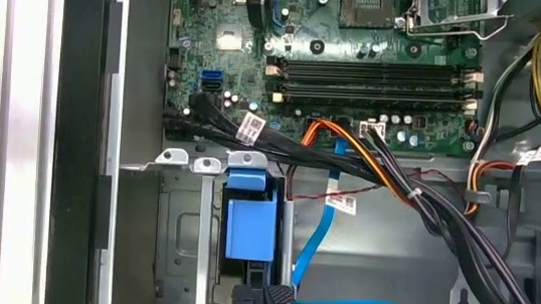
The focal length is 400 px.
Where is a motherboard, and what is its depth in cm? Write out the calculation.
Pixel: (295, 26)
Edges: (171, 18), (479, 30)
Apparent size = sqrt((479 - 171)**2 + (30 - 18)**2) = 308 px
True size ~ 23.7 cm
Depth = focal length * true size / apparent size = 400 * 23.7 / 308 = 30.8 cm
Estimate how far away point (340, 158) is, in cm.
26.2
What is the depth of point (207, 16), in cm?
32.5
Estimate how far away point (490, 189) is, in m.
0.27
